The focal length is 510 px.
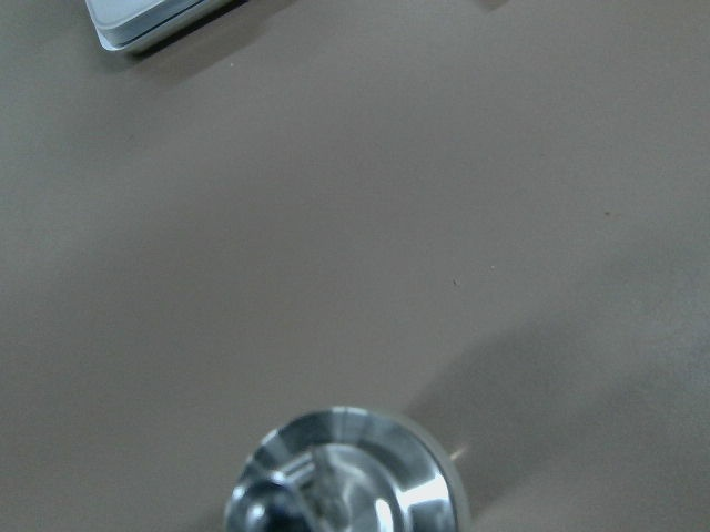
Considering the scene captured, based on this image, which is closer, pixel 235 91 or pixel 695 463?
pixel 695 463

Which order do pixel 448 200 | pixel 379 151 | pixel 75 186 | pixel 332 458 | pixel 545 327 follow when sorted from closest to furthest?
1. pixel 332 458
2. pixel 545 327
3. pixel 448 200
4. pixel 379 151
5. pixel 75 186

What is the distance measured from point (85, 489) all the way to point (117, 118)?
0.279 metres

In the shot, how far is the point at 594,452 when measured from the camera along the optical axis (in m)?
0.248

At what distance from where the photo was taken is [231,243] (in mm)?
343

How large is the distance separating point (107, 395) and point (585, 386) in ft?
0.915

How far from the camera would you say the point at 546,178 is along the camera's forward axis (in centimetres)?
31.0

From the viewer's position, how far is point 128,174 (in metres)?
0.389

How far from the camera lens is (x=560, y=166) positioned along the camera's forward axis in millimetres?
311

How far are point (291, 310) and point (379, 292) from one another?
0.056 m

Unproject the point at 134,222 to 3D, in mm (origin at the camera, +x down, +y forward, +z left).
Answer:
(-30, 369, 159)

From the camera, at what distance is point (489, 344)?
0.279 m

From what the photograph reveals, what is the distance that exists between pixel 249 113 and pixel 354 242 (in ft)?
0.466

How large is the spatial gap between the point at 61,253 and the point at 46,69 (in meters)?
0.202

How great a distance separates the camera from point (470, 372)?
10.85 inches

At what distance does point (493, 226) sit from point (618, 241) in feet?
0.224

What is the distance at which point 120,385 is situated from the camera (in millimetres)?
321

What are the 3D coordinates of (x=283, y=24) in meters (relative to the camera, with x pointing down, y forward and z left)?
(-0.194, 0.415, 0.059)

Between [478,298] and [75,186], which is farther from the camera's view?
[75,186]

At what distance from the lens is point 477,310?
0.288m

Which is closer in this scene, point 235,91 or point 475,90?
point 475,90

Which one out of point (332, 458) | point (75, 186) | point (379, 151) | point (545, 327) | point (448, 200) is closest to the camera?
point (332, 458)

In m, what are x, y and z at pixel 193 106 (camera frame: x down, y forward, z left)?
(-0.123, 0.401, 0.127)
